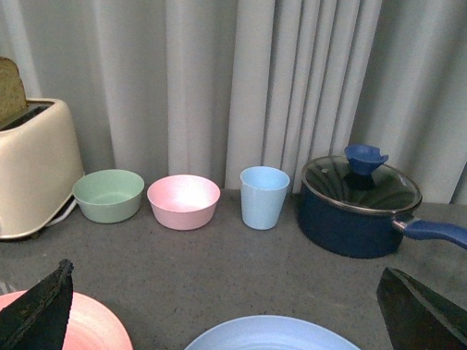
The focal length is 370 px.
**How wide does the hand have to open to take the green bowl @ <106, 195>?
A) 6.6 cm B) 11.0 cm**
B

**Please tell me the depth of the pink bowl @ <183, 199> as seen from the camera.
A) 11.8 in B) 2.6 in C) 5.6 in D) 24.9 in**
D

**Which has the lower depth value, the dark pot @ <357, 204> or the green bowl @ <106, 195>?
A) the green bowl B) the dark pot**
B

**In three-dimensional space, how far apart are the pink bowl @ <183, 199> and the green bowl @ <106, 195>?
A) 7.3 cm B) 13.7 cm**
B

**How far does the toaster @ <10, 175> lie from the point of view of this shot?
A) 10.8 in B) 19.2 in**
B

